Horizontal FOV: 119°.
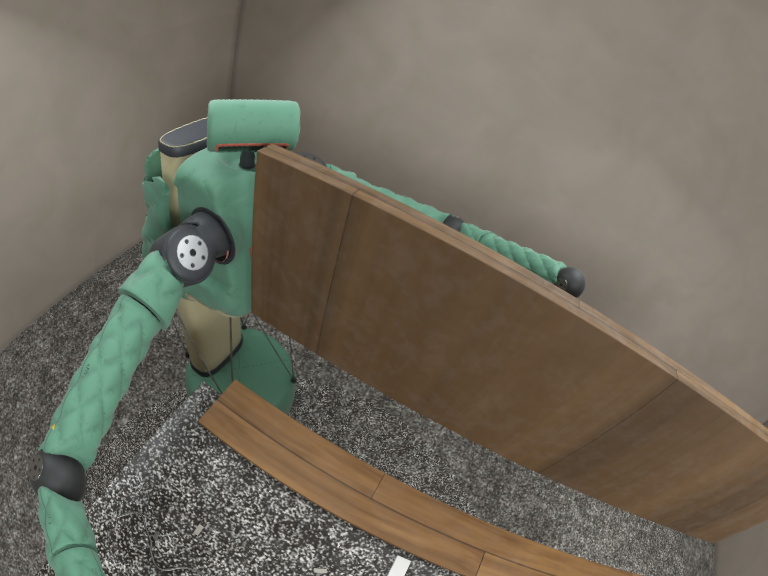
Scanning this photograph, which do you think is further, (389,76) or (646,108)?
(389,76)

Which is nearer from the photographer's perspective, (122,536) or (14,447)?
(122,536)

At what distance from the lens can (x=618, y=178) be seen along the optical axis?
59.35 inches

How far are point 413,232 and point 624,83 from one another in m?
1.474

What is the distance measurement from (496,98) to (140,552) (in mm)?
2134

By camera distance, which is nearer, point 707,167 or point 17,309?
point 707,167

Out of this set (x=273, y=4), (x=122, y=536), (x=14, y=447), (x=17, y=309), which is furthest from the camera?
(x=273, y=4)

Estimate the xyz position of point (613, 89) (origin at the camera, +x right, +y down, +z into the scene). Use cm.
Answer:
(104.9, -90.7, 128.4)

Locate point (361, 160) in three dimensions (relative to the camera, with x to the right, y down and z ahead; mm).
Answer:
(-134, -761, 2107)

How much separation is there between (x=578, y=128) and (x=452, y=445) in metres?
1.705

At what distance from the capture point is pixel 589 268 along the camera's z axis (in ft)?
6.058

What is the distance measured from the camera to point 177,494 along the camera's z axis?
679 millimetres

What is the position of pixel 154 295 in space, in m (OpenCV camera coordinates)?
(-0.448, 0.015, 0.624)

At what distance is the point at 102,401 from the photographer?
505 mm

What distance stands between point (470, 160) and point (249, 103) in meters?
1.399

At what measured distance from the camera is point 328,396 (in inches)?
70.89

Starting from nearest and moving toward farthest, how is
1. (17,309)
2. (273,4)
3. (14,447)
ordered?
(14,447), (17,309), (273,4)

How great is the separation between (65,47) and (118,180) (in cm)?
89.5

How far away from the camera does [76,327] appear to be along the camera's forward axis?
1.574 meters

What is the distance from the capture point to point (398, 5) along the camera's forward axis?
4.821ft

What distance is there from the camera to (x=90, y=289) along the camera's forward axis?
1765mm

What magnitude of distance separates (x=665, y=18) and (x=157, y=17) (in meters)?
2.471

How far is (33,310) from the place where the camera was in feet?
4.758
